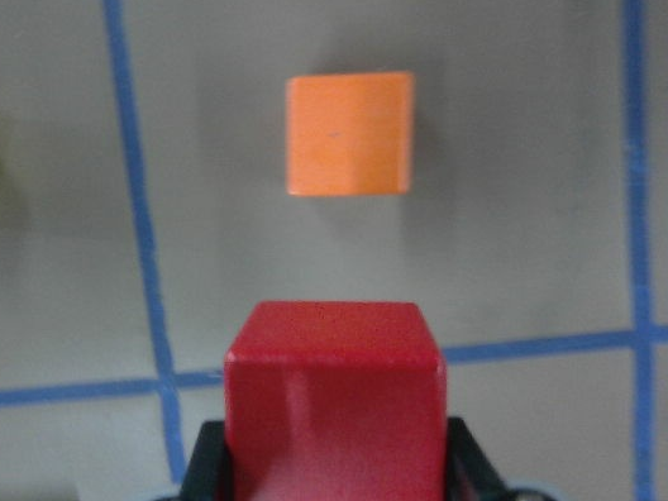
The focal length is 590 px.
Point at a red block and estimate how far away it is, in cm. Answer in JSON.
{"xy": [337, 383], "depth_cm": 13.2}
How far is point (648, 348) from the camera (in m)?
0.294
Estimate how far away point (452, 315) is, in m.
0.300
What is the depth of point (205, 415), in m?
0.321
